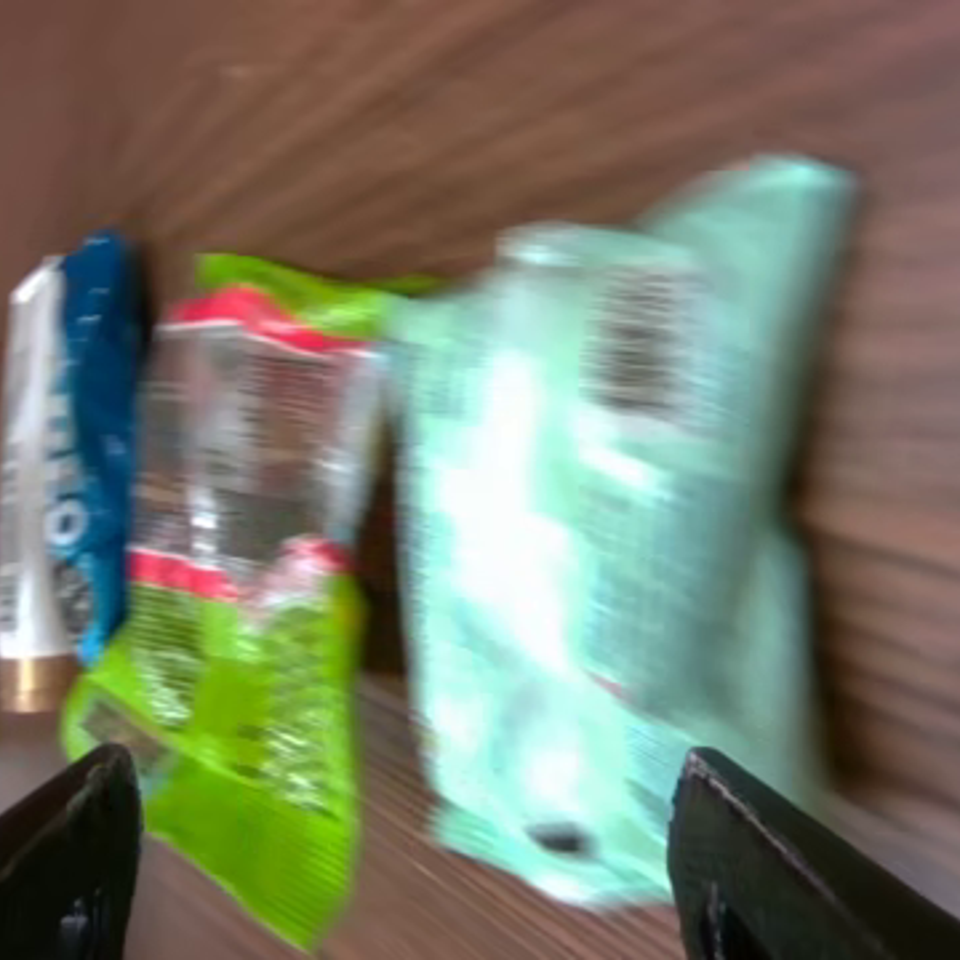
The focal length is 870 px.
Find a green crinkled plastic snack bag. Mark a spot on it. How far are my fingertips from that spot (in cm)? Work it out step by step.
Where the fingertips would meet: at (398, 793), depth ≈ 9.5 cm
Green crinkled plastic snack bag: at (214, 689), depth ≈ 24.0 cm
Ahead = object depth − fingertip depth = 24.0 − 9.5 = 14.5 cm
Right of the fingertips ≈ -5.1 cm
Down from the fingertips ≈ 2.4 cm
Distance = √(ahead² + right² + down²) = √(14.5² + (-5.1)² + 2.4²) = 15.6 cm
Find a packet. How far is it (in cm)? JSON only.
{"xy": [606, 372], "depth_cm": 13.6}
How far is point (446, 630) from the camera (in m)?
0.166
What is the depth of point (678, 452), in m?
0.132
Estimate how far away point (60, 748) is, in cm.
50.7
